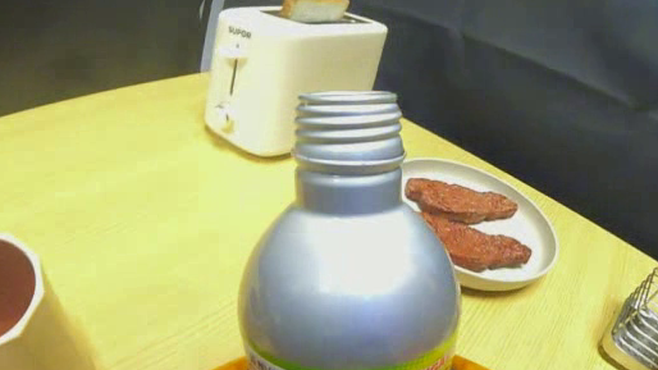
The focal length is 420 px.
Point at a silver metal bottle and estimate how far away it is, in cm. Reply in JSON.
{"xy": [348, 298], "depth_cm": 9.2}
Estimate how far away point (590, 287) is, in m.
0.362
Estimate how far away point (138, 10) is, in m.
0.812
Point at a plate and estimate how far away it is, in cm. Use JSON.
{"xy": [528, 228], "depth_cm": 41.3}
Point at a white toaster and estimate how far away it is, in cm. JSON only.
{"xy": [278, 73], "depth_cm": 40.9}
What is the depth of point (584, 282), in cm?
36.8
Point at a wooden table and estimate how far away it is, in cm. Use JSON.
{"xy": [123, 169], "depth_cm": 41.3}
